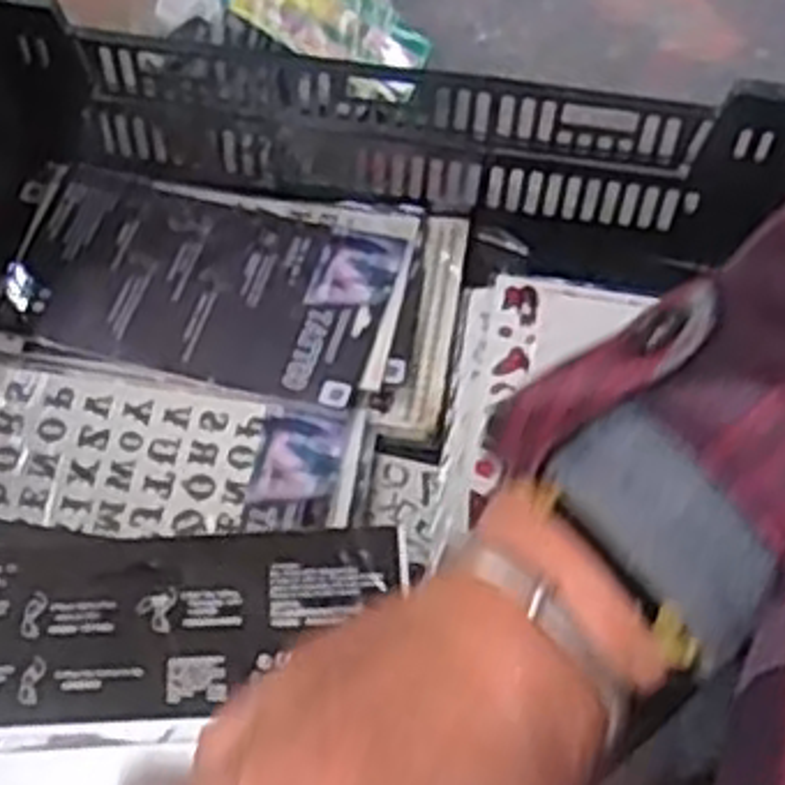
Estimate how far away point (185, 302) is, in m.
0.953
